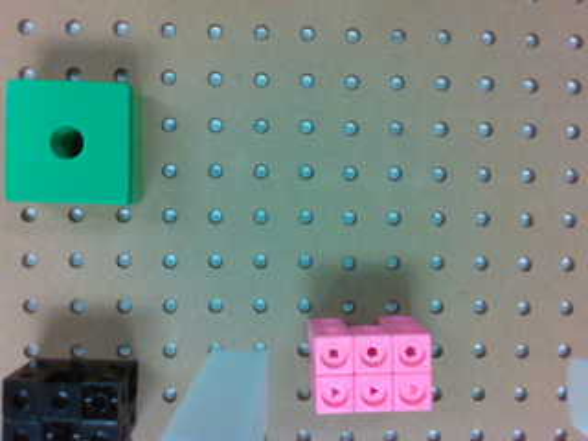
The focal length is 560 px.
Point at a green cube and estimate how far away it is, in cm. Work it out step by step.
Position in the image: (72, 146)
Opposite edges: (73, 81), (73, 203)
Size in pixels = 203 - 81 = 122 px
Physical size: about 5.9 cm
Depth = focal length * physical size / size in pixels = 560 * 5.9 / 122 = 27.1 cm
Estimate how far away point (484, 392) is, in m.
0.329
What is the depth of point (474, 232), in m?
0.323
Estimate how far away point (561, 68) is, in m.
0.321
